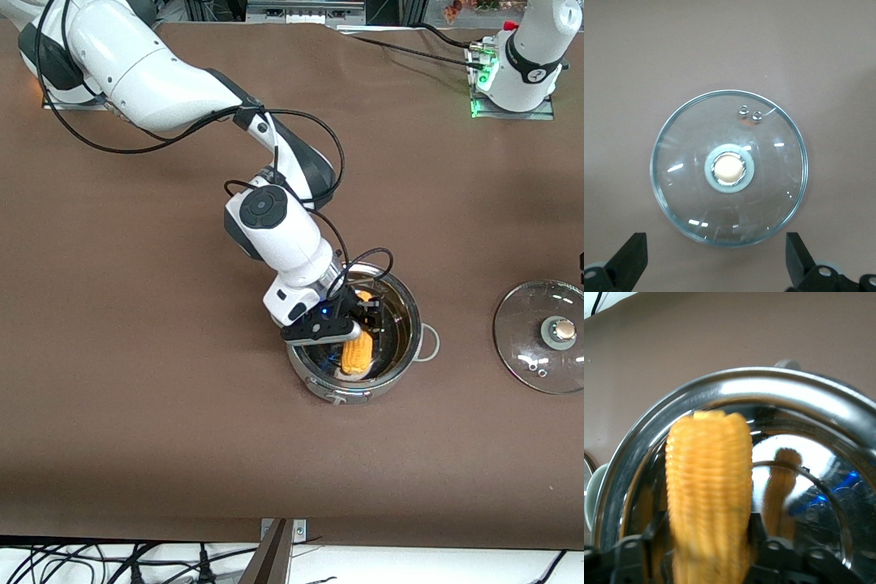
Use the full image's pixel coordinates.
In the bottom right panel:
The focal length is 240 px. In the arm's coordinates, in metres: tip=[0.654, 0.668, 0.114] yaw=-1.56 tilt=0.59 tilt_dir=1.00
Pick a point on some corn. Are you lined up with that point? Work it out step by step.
Corn: pixel (708, 475)
Where the gripper would land: (709, 524)
Offset right in the picture ≈ 0.021 m
Offset up in the picture ≈ 0.033 m
Picture right, in the arm's axes = (cos(yaw), sin(yaw)) = (cos(-1.56), sin(-1.56)) = (0.011, -1.000)
Picture up, in the arm's axes = (-sin(yaw), cos(yaw)) = (1.000, 0.011)
Move = offset right × picture right + offset up × picture up = 0.021 × (0.011, -1.000) + 0.033 × (1.000, 0.011) = (0.033, -0.021) m
New position = tip + move = (0.654, 0.668) + (0.033, -0.021) = (0.687, 0.647) m
Length of the move = √(0.033² + (-0.021)²) = 0.039 m
Lined up (within 0.02 m)? 0.039 ≥ 0.02, so no
